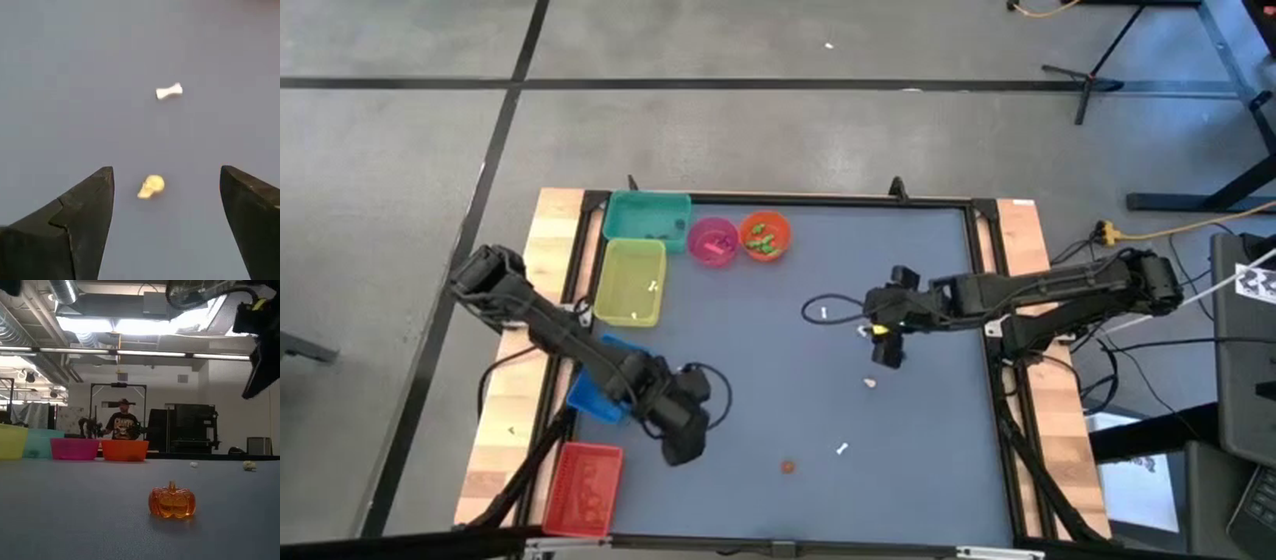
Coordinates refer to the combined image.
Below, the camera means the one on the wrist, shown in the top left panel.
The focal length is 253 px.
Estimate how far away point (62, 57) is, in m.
0.23
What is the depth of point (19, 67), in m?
0.22
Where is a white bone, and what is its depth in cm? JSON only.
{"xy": [169, 93], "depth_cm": 23.4}
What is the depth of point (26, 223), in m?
0.06
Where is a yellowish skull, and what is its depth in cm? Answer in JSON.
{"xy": [151, 186], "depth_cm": 20.8}
